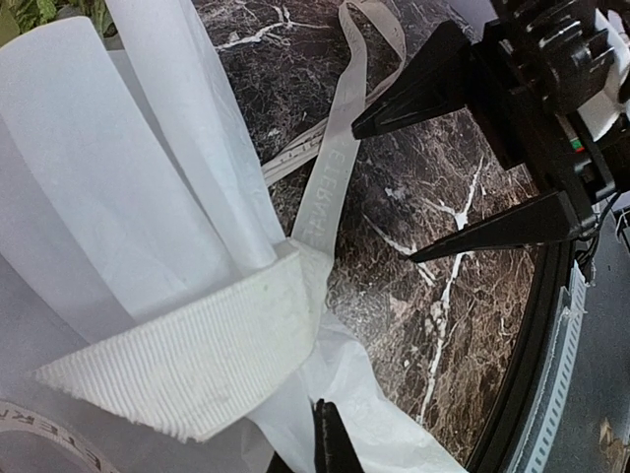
What's the camera depth reading for the spot at pixel 563,146? Round it. Don't use digits. Answer: eleven centimetres
How far does the camera sit from the spot at pixel 548,62? Round it. Don't use digits. Answer: six centimetres
Depth to the spot at pixel 545,452, please. Round it. Don't use digits. Answer: twenty-two centimetres
If you stretched a string from the spot at pixel 548,62 straight to the spot at pixel 547,346, how long would it be? Round it. Don't use digits. Answer: thirty-one centimetres
Of the two, the spot at pixel 385,343 and the spot at pixel 506,294, which is closest to the camera? Answer: the spot at pixel 385,343
Camera distance of the spot at pixel 45,332? Round it. Don't use digits. Answer: twelve centimetres
What depth does the camera see the spot at pixel 547,346 at? Round it. Don't use digits. Answer: twenty-six centimetres
